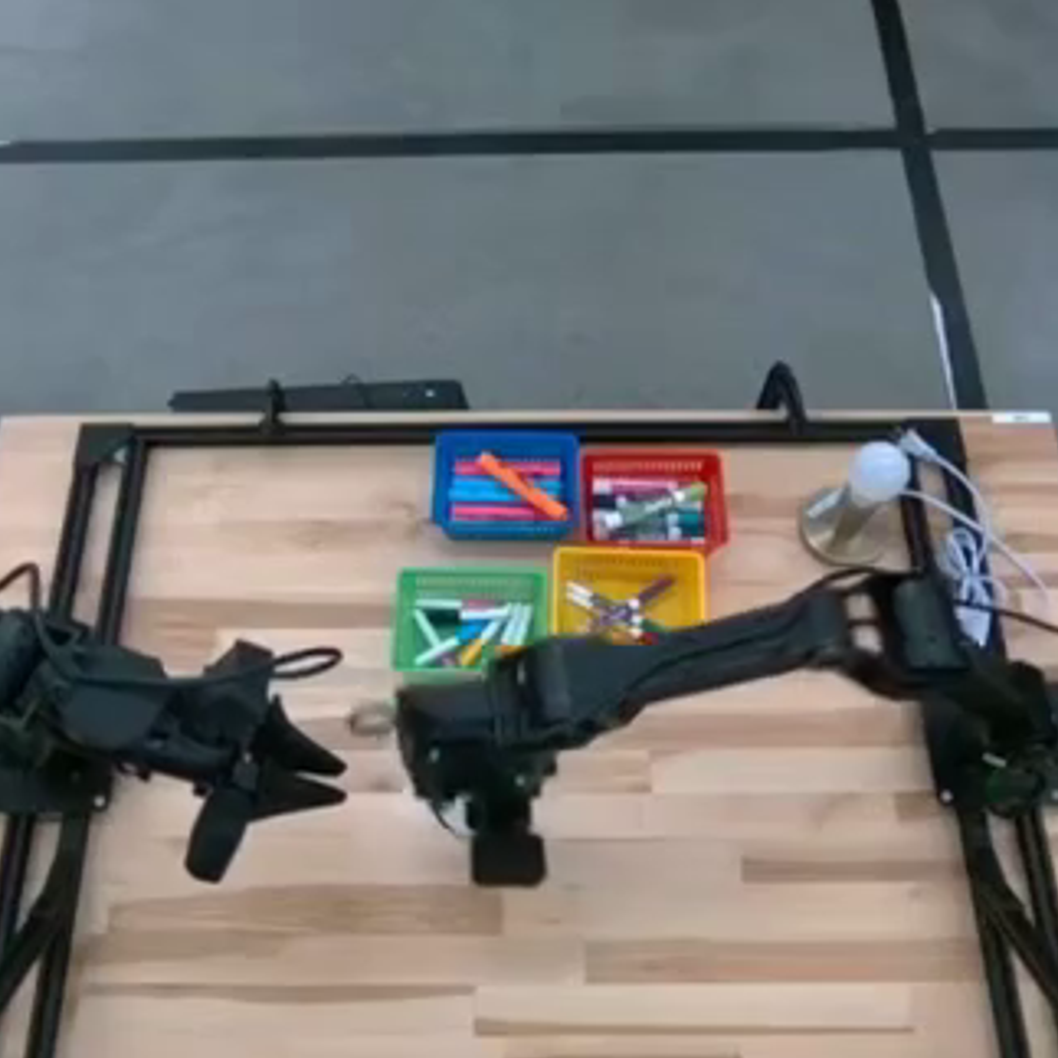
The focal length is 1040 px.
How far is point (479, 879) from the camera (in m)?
0.85
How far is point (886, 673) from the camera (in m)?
0.69
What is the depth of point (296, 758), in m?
0.78
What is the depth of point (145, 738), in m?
0.71
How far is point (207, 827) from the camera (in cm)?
67.1
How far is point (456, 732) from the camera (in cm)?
78.3
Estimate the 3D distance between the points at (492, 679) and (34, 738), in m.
0.42
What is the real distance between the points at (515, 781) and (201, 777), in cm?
25.4
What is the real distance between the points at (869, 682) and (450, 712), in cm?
29.7
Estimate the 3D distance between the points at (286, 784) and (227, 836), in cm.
7.5
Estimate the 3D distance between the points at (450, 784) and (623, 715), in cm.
17.1
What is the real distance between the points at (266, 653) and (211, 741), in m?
0.11
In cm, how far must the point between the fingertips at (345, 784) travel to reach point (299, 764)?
3.8
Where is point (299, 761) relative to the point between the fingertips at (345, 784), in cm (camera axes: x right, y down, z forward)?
-3.5, -1.7, 0.3
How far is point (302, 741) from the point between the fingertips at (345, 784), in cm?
4.5
